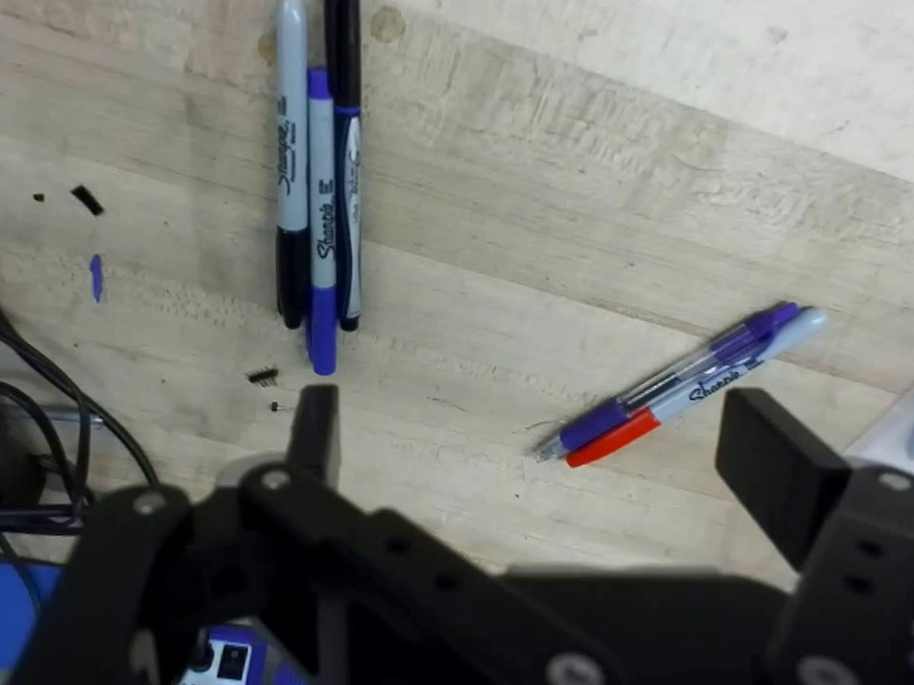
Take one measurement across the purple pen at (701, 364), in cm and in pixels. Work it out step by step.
Physical size ≈ 14.0 cm
Endpoints: (539, 460), (799, 307)
Size in pixels = √((799 − 539)² + (460 − 307)²) = 302 px
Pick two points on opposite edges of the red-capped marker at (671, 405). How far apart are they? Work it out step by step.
Physical size ≈ 13.3 cm
Endpoints: (572, 466), (824, 313)
Size in pixels = √((824 − 572)² + (466 − 313)²) = 295 px
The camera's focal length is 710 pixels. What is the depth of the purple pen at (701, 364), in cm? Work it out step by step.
Distance = focal length × physical size ÷ size in pixels = 710 × 14.0 ÷ 302 = 32.9 cm
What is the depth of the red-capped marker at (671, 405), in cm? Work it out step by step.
Distance = focal length × physical size ÷ size in pixels = 710 × 13.3 ÷ 295 = 32.0 cm
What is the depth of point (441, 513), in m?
0.402
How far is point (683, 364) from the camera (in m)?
0.333
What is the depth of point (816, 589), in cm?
8.3
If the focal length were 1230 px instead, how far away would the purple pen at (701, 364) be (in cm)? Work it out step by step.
Distance = focal length × physical size ÷ size in pixels = 1230 × 14.0 ÷ 302 = 57.0 cm
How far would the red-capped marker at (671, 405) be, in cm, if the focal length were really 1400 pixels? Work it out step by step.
Distance = focal length × physical size ÷ size in pixels = 1400 × 13.3 ÷ 295 = 63.1 cm
